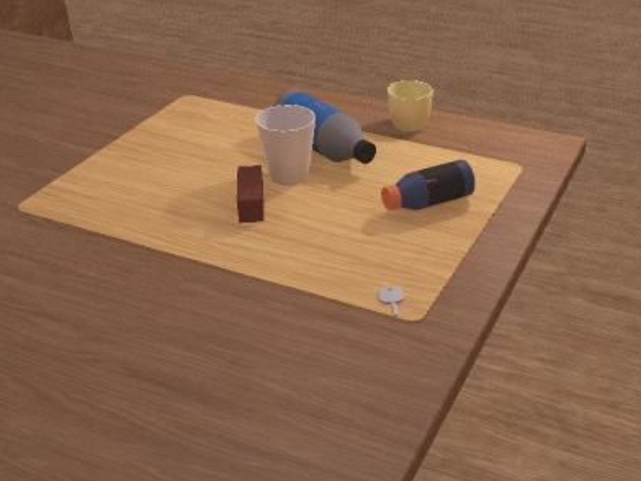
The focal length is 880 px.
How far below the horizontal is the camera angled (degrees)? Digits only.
33
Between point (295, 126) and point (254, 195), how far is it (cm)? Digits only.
14.6
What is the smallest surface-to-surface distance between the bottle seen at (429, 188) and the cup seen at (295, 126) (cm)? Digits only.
11.9
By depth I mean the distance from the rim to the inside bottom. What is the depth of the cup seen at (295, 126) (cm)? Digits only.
8.0
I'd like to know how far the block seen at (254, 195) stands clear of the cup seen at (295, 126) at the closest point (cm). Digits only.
1.2
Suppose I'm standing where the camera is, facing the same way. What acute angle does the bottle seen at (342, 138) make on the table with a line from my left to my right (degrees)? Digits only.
52
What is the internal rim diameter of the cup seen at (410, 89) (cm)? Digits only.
6.3
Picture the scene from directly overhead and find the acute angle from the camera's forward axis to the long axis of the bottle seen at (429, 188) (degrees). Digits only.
67
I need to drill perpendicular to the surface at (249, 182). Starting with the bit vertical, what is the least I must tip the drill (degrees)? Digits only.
0
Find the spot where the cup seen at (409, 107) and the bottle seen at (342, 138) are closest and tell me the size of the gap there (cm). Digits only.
8.4
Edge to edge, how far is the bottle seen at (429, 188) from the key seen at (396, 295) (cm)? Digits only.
14.3
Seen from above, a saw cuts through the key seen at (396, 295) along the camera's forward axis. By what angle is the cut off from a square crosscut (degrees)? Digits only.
85
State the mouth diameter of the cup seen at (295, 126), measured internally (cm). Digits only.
7.4
